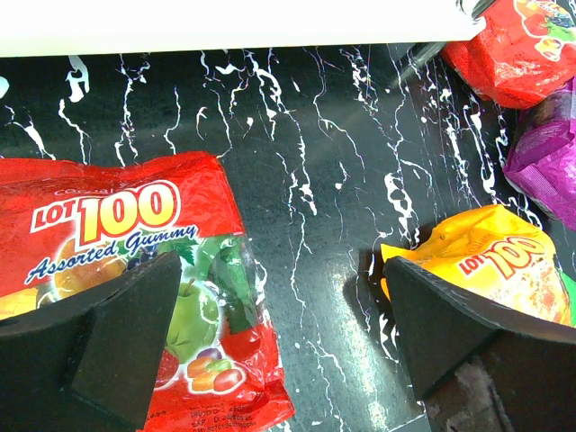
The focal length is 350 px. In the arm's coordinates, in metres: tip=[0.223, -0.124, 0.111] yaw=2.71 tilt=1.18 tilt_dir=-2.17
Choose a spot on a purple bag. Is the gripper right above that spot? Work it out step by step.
Purple bag: pixel (541, 164)
Spot straight below the gripper: (256, 276)
Error right in the picture ≈ 0.289 m
Error up in the picture ≈ 0.126 m
Picture right, in the arm's axes = (cos(yaw), sin(yaw)) = (cos(2.71), sin(2.71)) = (-0.908, 0.418)
Picture up, in the arm's axes = (-sin(yaw), cos(yaw)) = (-0.418, -0.908)
Move = error right × picture right + error up × picture up = 0.289 × (-0.908, 0.418) + 0.126 × (-0.418, -0.908) = (-0.315, 0.006) m
New position = tip + move = (0.223, -0.124) + (-0.315, 0.006) = (-0.092, -0.118) m
Length of the move = √((-0.315)² + 0.006²) = 0.315 m
Lined up (within 0.02 m)? 0.315 ≥ 0.02, so no
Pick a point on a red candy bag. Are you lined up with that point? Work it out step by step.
Red candy bag: pixel (520, 58)
Spot straight below the gripper: (256, 276)
Error right in the picture ≈ 0.261 m
Error up in the picture ≈ 0.227 m
Picture right, in the arm's axes = (cos(yaw), sin(yaw)) = (cos(2.71), sin(2.71)) = (-0.908, 0.418)
Picture up, in the arm's axes = (-sin(yaw), cos(yaw)) = (-0.418, -0.908)
Move = error right × picture right + error up × picture up = 0.261 × (-0.908, 0.418) + 0.227 × (-0.418, -0.908) = (-0.332, -0.097) m
New position = tip + move = (0.223, -0.124) + (-0.332, -0.097) = (-0.109, -0.221) m
Length of the move = √((-0.332)² + (-0.097)²) = 0.346 m
Lined up (within 0.02 m)? 0.346 ≥ 0.02, so no
